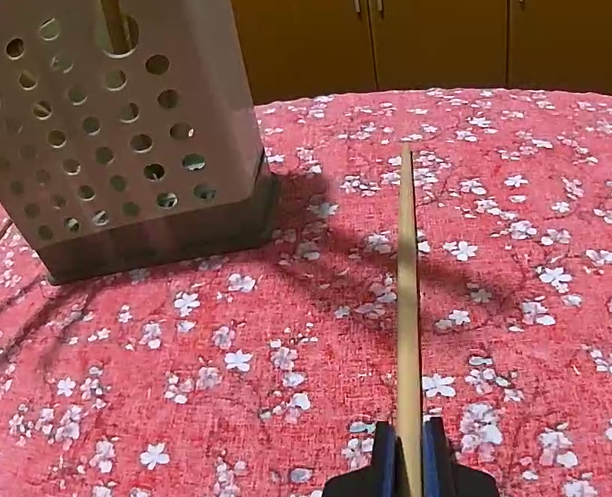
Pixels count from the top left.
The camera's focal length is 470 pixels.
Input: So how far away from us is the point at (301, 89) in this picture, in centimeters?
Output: 133.1 centimeters
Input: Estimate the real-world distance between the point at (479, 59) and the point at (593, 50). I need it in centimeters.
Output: 34.9 centimeters
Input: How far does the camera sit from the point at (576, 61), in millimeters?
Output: 1133 millimeters
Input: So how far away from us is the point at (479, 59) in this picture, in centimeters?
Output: 119.8 centimeters
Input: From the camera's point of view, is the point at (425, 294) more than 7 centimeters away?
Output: Yes
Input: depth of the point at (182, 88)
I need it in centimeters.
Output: 15.9 centimeters
